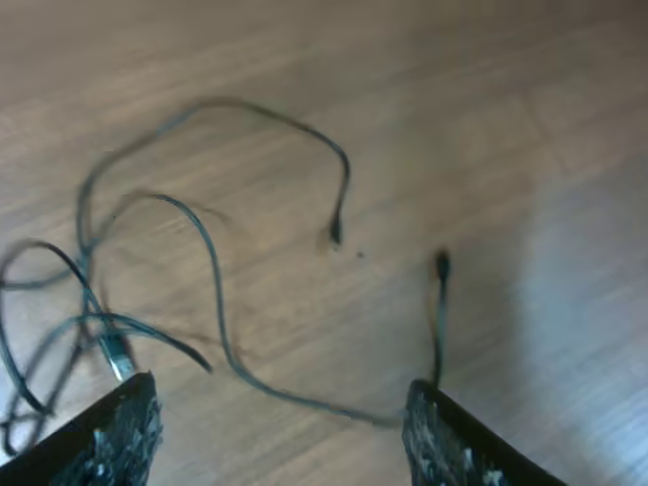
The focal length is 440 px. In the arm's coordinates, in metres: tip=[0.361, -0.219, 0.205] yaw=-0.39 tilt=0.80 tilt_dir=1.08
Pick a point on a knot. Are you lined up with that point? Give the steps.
Knot: pixel (77, 317)
Where the gripper would land if lowered vertically: (250, 397)
Error right in the image ≈ -0.121 m
Error up in the image ≈ 0.049 m
Image right, in the arm's axes = (cos(yaw), sin(yaw)) = (cos(-0.39), sin(-0.39)) = (0.925, -0.380)
Image up, in the arm's axes = (-sin(yaw), cos(yaw)) = (0.380, 0.925)
Move = error right * image right + error up * image up = -0.121 * (0.925, -0.380) + 0.049 * (0.380, 0.925) = (-0.093, 0.091) m
Goal = tip + move = (0.361, -0.219) + (-0.093, 0.091) = (0.268, -0.128) m
Length of the move = sqrt((-0.093)^2 + 0.091^2) = 0.130 m
Lined up (within 0.02 m)? 0.130 >= 0.02, so no
